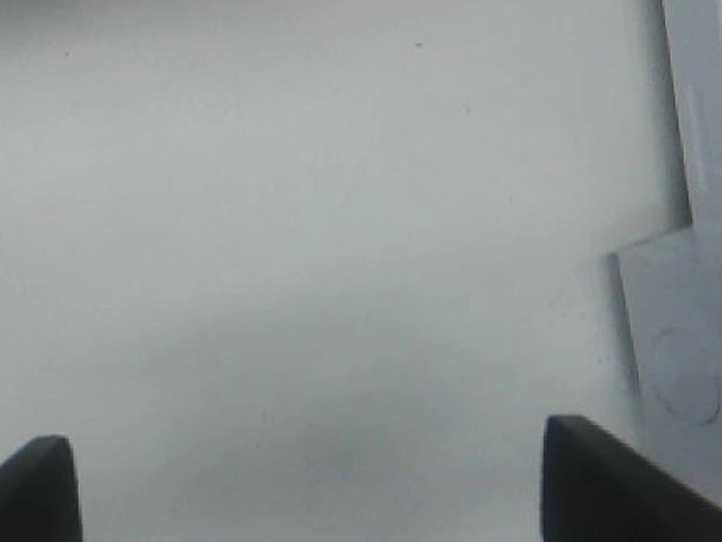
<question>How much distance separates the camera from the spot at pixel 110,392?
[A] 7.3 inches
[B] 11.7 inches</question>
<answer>[B]</answer>
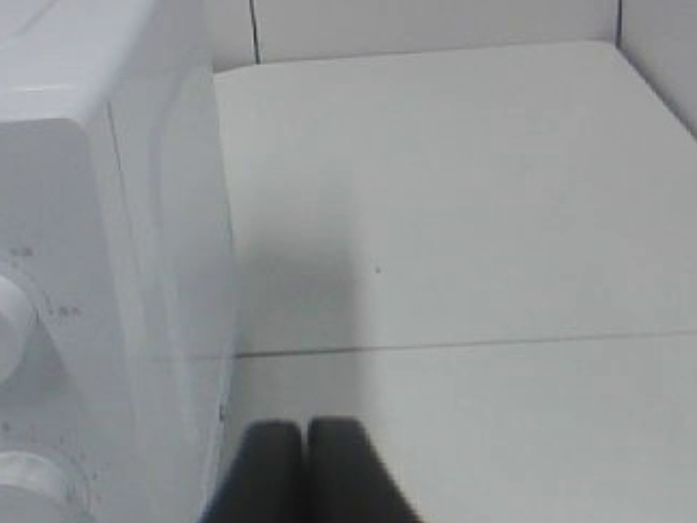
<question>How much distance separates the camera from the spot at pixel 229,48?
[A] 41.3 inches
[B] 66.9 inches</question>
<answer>[A]</answer>
